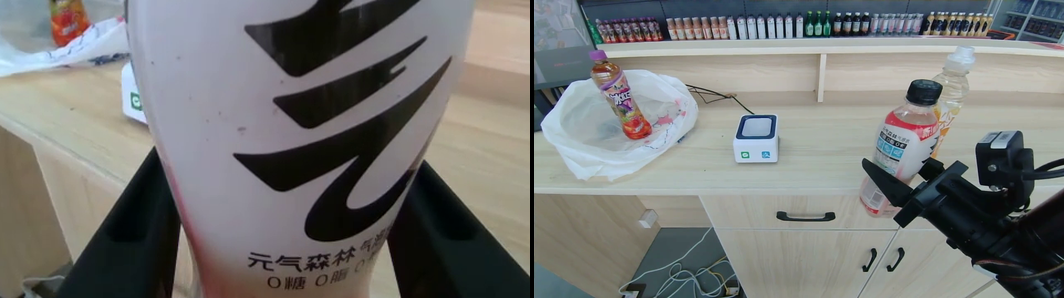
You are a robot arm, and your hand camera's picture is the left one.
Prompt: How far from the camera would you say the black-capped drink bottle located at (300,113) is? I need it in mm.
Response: 62 millimetres

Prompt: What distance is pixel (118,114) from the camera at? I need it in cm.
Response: 40.7 centimetres

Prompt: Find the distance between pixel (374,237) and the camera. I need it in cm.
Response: 8.7 centimetres

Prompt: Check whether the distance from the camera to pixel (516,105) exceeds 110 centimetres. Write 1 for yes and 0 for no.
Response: 0

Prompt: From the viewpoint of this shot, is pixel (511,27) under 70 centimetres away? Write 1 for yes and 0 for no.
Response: 1

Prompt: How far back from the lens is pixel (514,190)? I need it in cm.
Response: 30.8 centimetres

